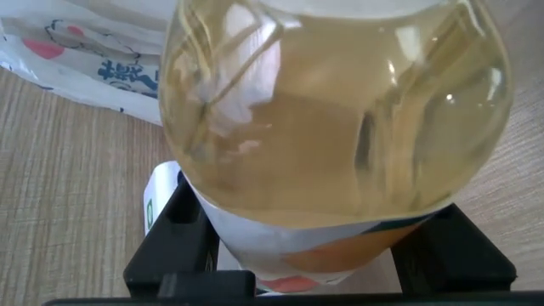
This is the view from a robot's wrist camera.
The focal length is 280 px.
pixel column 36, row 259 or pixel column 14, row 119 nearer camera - Pixel column 36, row 259
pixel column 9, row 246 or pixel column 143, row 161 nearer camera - Pixel column 9, row 246
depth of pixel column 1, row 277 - 15.3 cm
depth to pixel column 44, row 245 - 16.8 cm
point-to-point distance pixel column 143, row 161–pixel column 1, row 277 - 10.5 cm
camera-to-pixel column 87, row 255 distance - 17.4 cm
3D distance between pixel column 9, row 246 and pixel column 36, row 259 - 1.7 cm
